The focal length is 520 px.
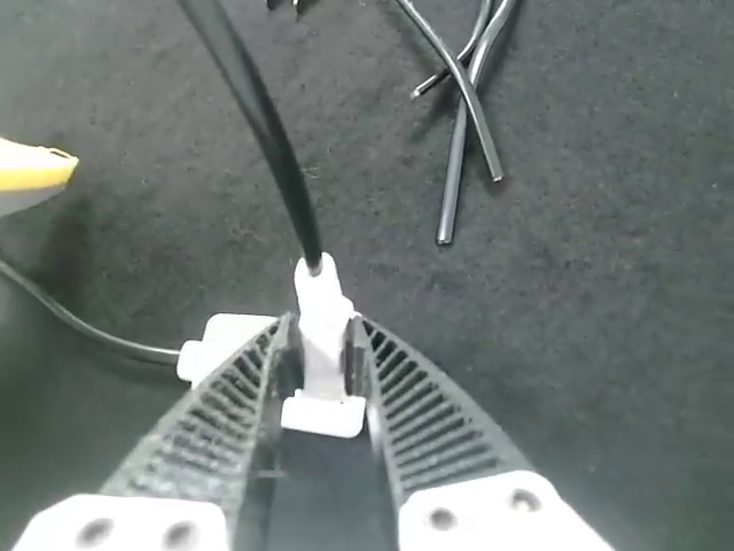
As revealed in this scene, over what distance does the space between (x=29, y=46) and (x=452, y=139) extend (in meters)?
0.179

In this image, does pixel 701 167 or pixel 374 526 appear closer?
pixel 374 526

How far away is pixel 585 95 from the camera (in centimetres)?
18.9

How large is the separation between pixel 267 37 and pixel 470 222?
0.111m

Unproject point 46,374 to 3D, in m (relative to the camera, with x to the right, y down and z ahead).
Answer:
(-0.103, 0.035, 0.172)

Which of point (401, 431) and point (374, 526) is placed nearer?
point (401, 431)

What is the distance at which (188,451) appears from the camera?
3.45 inches

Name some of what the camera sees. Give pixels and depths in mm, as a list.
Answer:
- cloth (596, 297): 166 mm
- white plug (321, 340): 128 mm

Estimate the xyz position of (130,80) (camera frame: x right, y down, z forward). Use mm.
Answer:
(-91, -73, 206)

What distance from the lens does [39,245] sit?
18.7 cm

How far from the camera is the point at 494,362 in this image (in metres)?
0.162

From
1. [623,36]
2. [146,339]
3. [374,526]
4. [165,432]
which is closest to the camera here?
[165,432]

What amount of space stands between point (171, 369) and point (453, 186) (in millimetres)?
112

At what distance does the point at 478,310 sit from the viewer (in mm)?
168

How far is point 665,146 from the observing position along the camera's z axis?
0.180 m

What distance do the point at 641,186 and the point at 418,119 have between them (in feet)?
0.262

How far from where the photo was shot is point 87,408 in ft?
0.548

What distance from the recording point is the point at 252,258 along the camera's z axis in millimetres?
179
